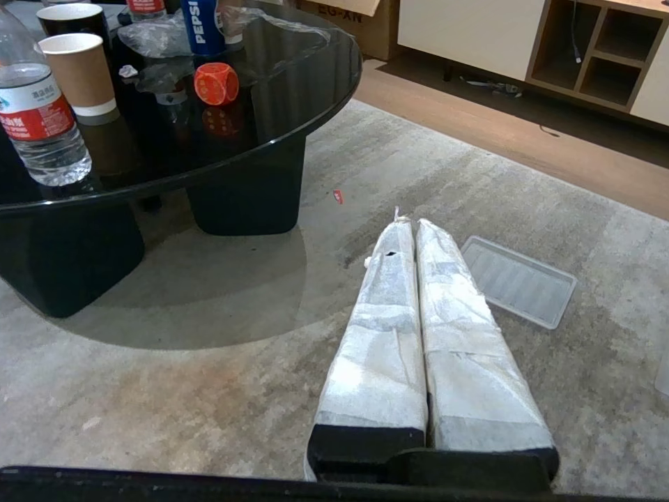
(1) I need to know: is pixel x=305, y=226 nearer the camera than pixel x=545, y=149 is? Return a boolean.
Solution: True
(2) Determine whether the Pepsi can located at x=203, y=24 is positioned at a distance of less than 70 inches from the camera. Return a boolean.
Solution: True
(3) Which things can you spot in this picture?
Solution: Table, water bottle, cups, soda can, red cube-like object, plastic tray, rug, cabinet, cardboard box, gripper
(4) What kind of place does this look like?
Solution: It looks like a living room, with a low table on a rug and a cabinet by the wall.
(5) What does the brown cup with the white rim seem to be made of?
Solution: Paper or cardboard
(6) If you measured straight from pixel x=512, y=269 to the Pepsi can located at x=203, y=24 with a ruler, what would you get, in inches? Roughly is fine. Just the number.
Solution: 32
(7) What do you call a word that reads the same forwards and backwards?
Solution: It's called a palindrome, like "level".
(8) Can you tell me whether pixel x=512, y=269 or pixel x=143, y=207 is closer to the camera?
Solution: pixel x=512, y=269
